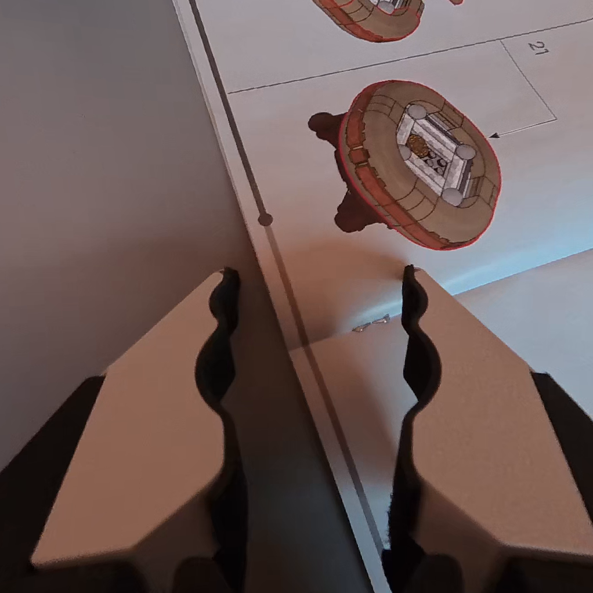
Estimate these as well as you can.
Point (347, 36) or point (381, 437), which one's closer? point (381, 437)
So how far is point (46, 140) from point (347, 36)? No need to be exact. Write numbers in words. twelve centimetres
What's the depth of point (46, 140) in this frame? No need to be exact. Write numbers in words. seventeen centimetres
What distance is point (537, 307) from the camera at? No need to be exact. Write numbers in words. sixteen centimetres
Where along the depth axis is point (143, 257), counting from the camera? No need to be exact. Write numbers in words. sixteen centimetres
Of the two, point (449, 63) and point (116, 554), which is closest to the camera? point (116, 554)
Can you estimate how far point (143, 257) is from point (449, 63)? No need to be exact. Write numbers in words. fourteen centimetres
